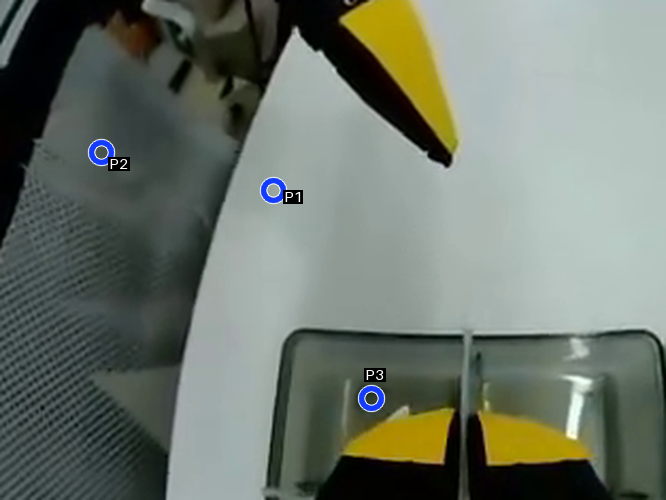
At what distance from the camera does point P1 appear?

9.5 in

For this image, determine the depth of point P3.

6.7 in

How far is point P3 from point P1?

4.8 in

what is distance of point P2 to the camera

8.3 in

